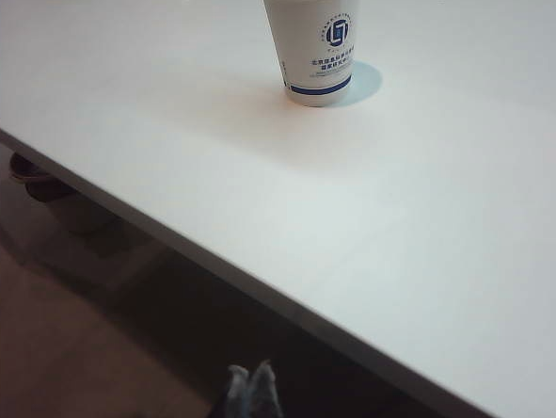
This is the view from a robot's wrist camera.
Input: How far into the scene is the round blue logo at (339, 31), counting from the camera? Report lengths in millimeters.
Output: 295 millimetres.
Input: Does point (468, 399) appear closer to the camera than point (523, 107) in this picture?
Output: Yep.
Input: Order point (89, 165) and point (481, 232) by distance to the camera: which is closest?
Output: Point (481, 232).
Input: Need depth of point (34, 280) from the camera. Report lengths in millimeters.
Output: 1242 millimetres.
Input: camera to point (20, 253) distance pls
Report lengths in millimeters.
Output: 1326 millimetres.
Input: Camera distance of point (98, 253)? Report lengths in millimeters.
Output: 1279 millimetres.
